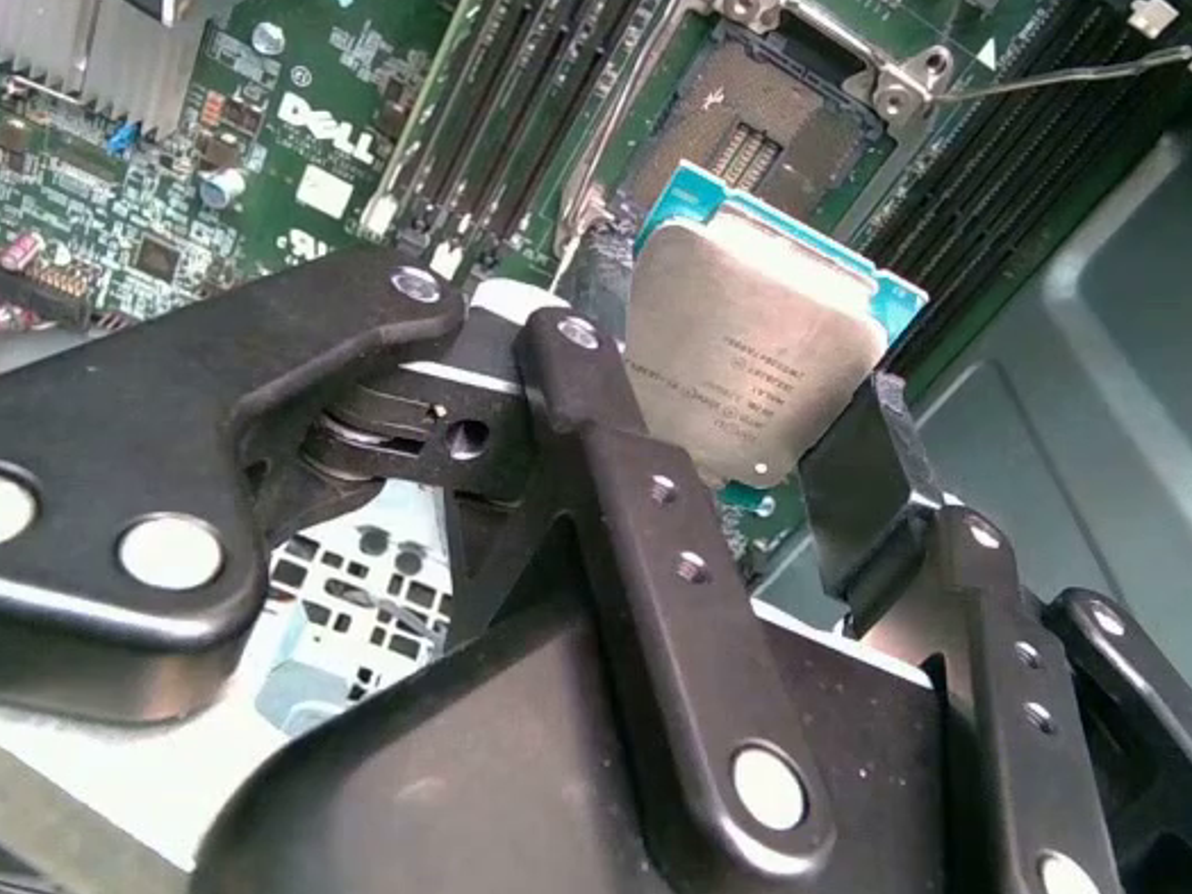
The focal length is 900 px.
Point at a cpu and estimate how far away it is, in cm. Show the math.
Location: (751, 326)
Edge pixels: (631, 282), (848, 401)
Size in the image = √((848 − 631)² + (401 − 282)²) = 247 px
Physical size ≈ 4.1 cm
Distance from the camera = focal length × physical size / size in the image = 900 × 4.1 / 247 = 14.9 cm
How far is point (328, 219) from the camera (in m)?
0.26
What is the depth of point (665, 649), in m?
0.07
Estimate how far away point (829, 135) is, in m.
0.24
